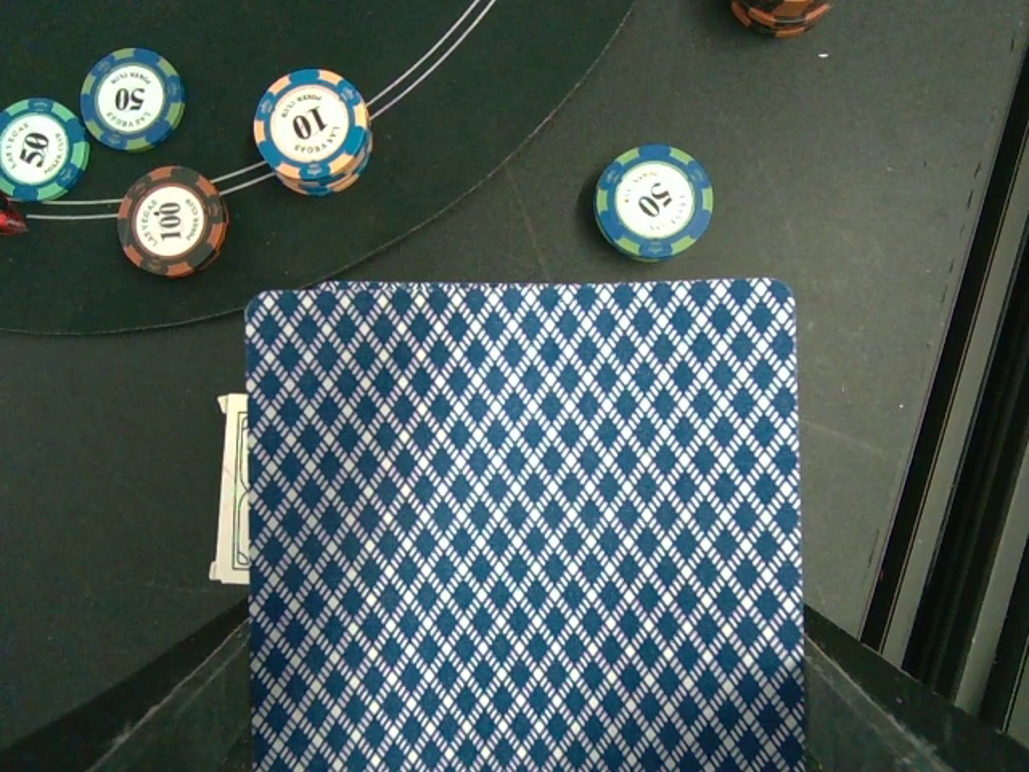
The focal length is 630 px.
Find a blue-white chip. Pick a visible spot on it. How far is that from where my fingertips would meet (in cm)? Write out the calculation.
Where the fingertips would meet: pixel (519, 608), depth ≈ 9.6 cm
Blue-white chip: pixel (655, 193), depth ≈ 21.8 cm
Ahead = object depth - fingertip depth = 21.8 - 9.6 = 12.2 cm
Right of the fingertips ≈ 4.8 cm
Down from the fingertips ≈ -10.1 cm
Straight-line distance = √(ahead² + right² + down²) = √(12.2² + 4.8² + (-10.1)²) = 16.5 cm
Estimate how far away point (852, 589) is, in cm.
22.0
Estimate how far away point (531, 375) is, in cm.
7.2
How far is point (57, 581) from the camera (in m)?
0.234
